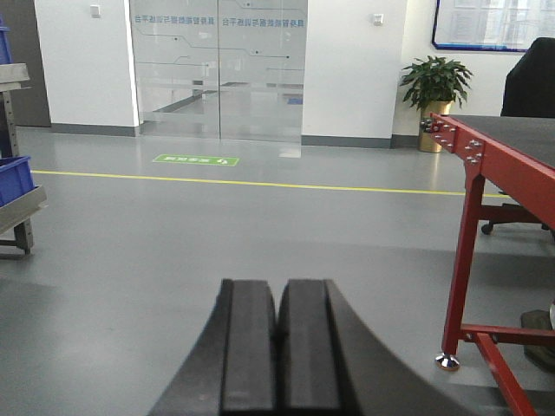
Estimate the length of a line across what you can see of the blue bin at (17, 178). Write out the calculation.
Physical size ≈ 17.0 cm
Edges: (17, 157), (17, 198)
Apparent size = 198 - 157 = 41 px
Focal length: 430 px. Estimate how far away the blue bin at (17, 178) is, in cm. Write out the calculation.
Distance from the camera = focal length × physical size / apparent size = 430 × 17.0 / 41 = 178.3 cm
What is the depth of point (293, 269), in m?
2.017
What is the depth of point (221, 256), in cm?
212.1
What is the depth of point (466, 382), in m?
1.358
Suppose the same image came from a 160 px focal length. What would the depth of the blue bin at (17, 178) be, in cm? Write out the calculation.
Distance from the camera = focal length × physical size / apparent size = 160 × 17.0 / 41 = 66.3 cm
